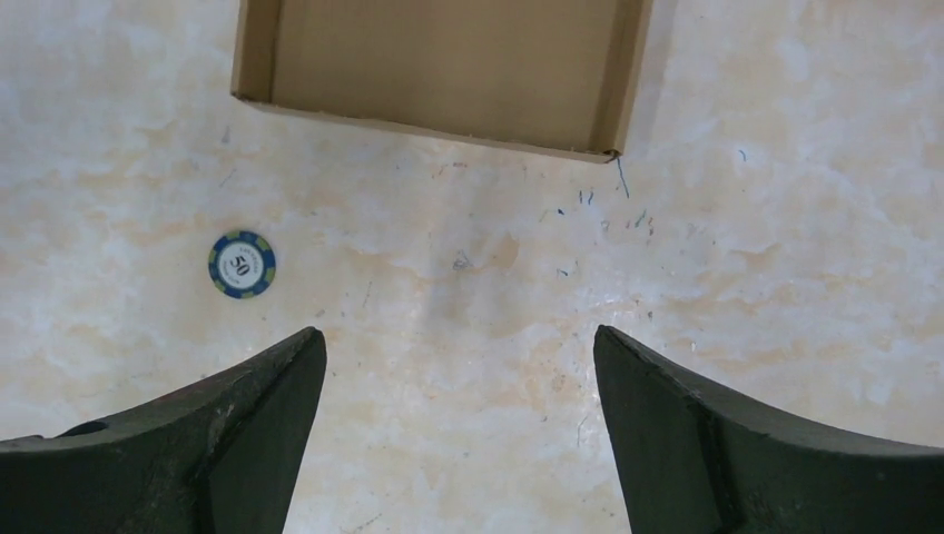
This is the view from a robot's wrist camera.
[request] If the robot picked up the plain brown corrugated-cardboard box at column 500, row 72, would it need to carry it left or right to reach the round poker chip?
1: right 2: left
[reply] 2
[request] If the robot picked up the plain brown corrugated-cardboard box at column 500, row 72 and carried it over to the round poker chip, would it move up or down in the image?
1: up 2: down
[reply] 2
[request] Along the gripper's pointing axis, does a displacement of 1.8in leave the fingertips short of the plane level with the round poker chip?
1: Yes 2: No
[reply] 1
